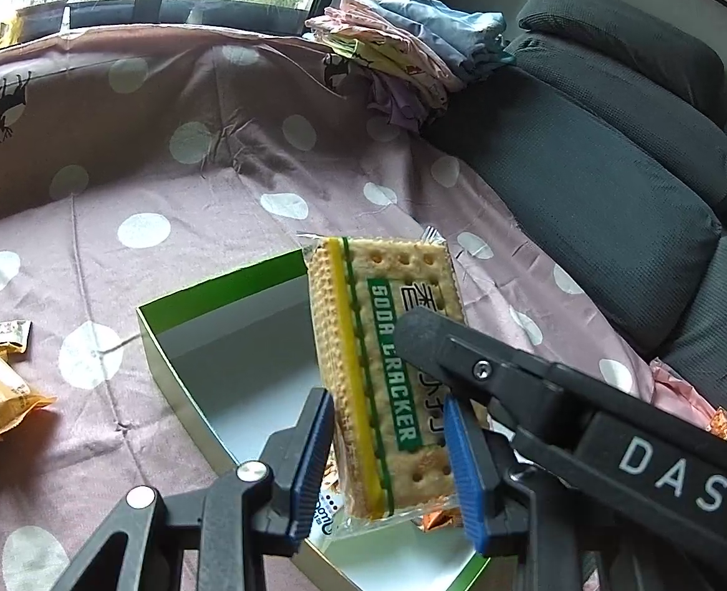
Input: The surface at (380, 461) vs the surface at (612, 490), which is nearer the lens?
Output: the surface at (612, 490)
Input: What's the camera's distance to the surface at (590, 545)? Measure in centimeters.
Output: 5.8 cm
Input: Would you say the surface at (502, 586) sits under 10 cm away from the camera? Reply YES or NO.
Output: NO
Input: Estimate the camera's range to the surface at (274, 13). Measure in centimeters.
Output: 110.6 cm
